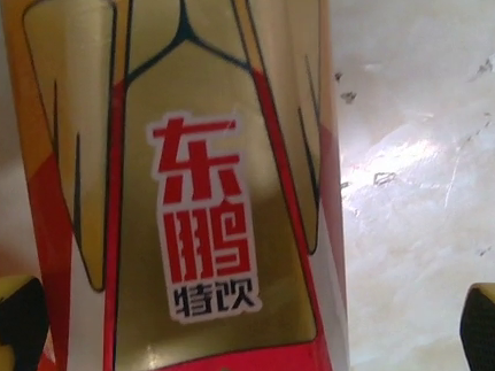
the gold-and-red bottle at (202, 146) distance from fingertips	4 cm
